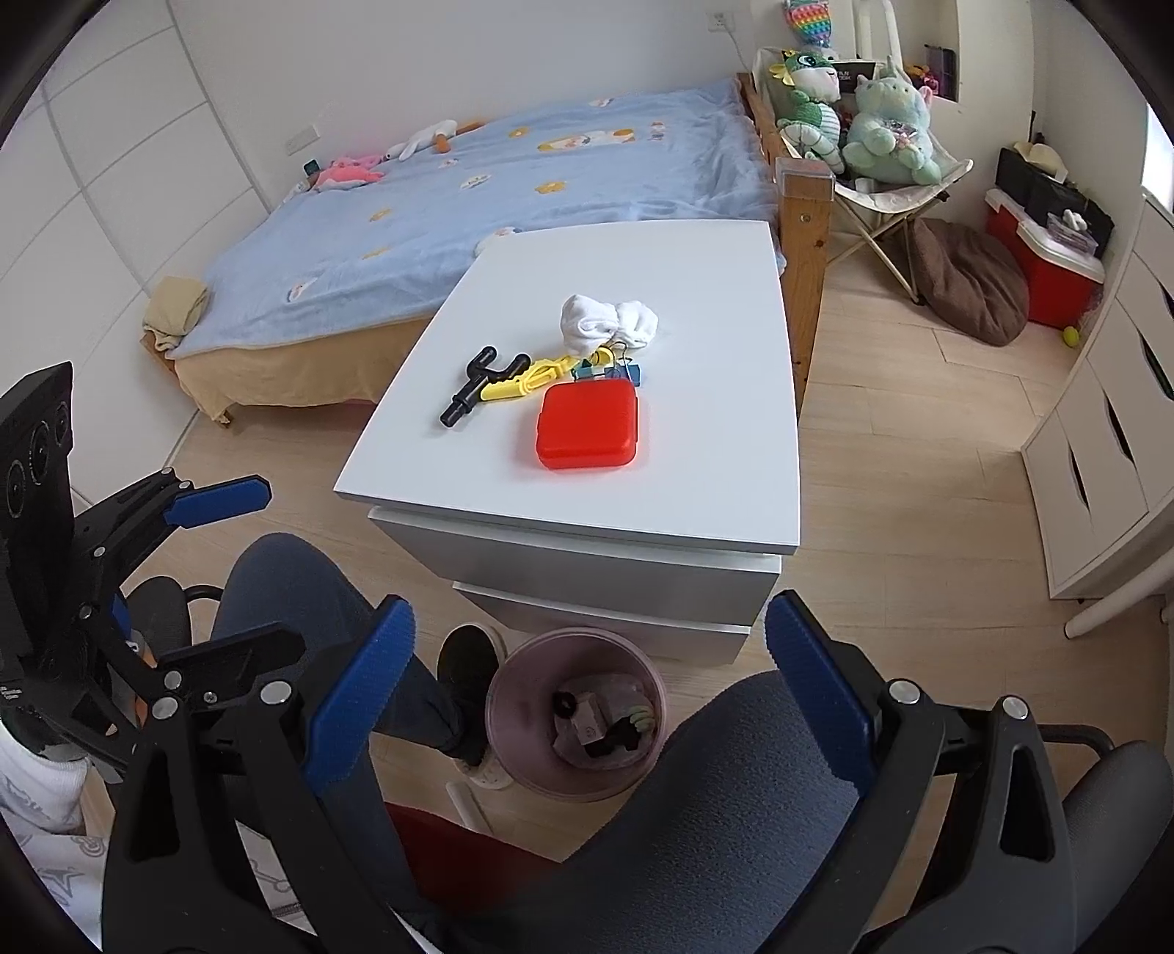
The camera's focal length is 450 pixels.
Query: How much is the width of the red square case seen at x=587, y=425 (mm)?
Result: 65 mm.
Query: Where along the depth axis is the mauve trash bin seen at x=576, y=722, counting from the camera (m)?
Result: 0.575 m.
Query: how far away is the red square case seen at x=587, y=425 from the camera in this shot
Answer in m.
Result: 0.282 m.
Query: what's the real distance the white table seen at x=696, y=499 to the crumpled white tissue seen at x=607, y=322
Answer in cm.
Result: 14.5 cm.
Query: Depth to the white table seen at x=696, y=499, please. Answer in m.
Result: 0.260 m.
